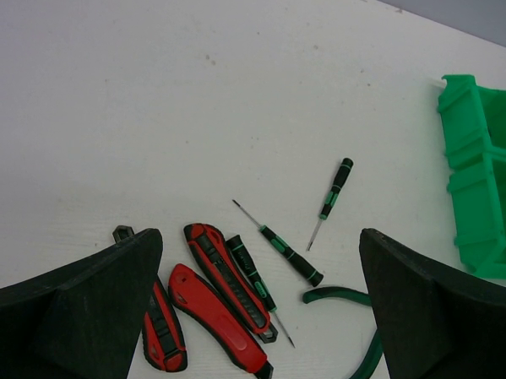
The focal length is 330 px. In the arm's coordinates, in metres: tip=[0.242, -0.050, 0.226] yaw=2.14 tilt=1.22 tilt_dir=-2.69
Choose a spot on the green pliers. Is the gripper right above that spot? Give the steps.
Green pliers: at (361, 376)
Going straight down, the gripper lands at: (201, 276)
Error right in the picture: about 0.193 m
Error up in the picture: about -0.110 m
Picture right, in the arm's axes = (cos(yaw), sin(yaw)) = (cos(2.14), sin(2.14)) = (-0.539, 0.842)
Picture up, in the arm's axes = (-sin(yaw), cos(yaw)) = (-0.842, -0.539)
Move = error right * picture right + error up * picture up = 0.193 * (-0.539, 0.842) + (-0.110) * (-0.842, -0.539) = (-0.011, 0.222) m
New position = tip + move = (0.242, -0.050) + (-0.011, 0.222) = (0.231, 0.172) m
Length of the move = sqrt((-0.011)^2 + 0.222^2) = 0.222 m
Lined up (within 0.02 m)? 0.222 >= 0.02, so no
